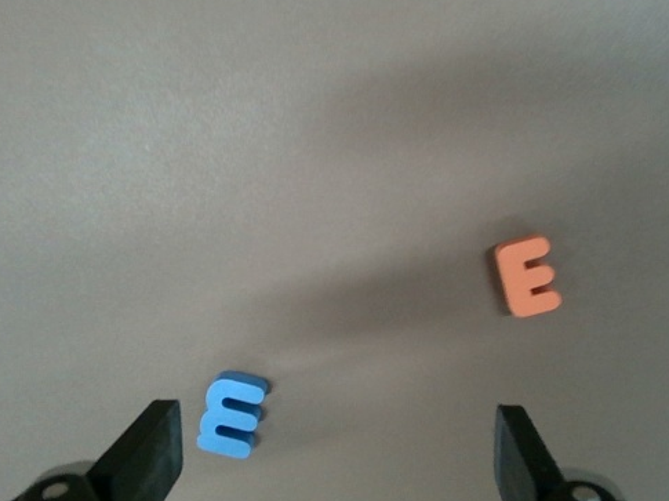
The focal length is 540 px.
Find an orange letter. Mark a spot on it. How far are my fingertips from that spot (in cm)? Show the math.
Where the fingertips would meet: at (339, 430), depth ≈ 16.4 cm
Orange letter: at (526, 278), depth ≈ 21.9 cm
Forward = object depth - fingertip depth = 21.9 - 16.4 = 5.5 cm
Right of the fingertips ≈ 7.3 cm
Down from the fingertips ≈ -4.2 cm
Distance = √(forward² + right² + down²) = √(5.5² + 7.3² + (-4.2)²) = 10.1 cm
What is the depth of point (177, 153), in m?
0.22
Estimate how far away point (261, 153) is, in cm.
21.6
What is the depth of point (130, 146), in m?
0.22
